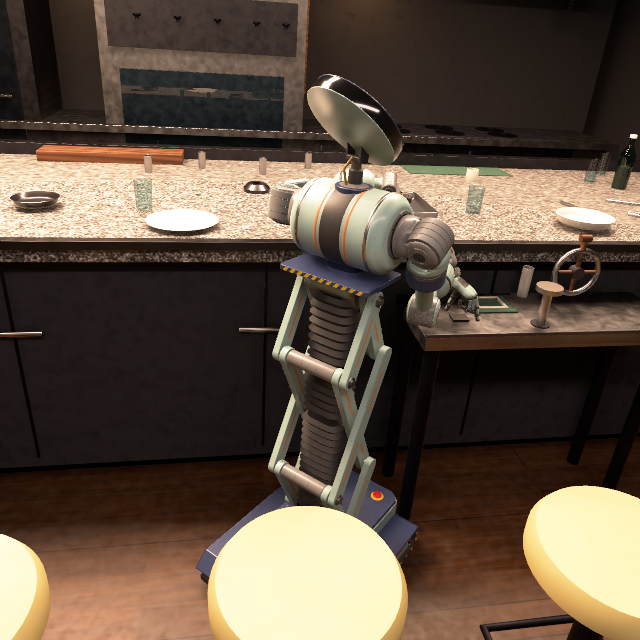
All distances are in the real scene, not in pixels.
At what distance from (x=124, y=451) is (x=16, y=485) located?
1.487 feet

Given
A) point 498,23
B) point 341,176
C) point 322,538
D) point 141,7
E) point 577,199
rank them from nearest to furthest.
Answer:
point 322,538 < point 341,176 < point 577,199 < point 141,7 < point 498,23

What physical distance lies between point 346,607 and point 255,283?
1270mm

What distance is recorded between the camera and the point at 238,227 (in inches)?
82.84

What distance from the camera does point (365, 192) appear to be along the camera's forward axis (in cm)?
145.8

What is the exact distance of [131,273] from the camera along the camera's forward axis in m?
2.027

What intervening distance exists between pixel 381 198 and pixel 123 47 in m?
3.235

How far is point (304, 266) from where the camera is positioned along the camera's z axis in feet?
5.156

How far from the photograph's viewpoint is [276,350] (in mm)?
1656

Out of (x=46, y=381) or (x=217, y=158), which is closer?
(x=46, y=381)

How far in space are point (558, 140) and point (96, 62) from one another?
3.705m

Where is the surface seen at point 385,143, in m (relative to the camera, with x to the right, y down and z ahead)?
(0.154, -0.414, 1.347)

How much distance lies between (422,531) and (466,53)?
4.159 metres

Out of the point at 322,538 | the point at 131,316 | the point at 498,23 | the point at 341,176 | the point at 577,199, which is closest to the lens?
the point at 322,538

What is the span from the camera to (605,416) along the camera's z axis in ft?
8.893

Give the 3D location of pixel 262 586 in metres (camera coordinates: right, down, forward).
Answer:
(-0.112, 0.518, 1.115)

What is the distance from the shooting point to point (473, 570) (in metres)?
2.107

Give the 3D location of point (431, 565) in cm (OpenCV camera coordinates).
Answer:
(41.1, 90.6, 211.6)

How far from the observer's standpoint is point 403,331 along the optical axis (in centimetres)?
221.0

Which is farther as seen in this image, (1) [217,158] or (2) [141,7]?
(2) [141,7]

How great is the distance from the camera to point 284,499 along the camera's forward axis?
2.182 metres

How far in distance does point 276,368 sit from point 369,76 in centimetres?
345.7

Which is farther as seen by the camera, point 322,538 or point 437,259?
point 437,259
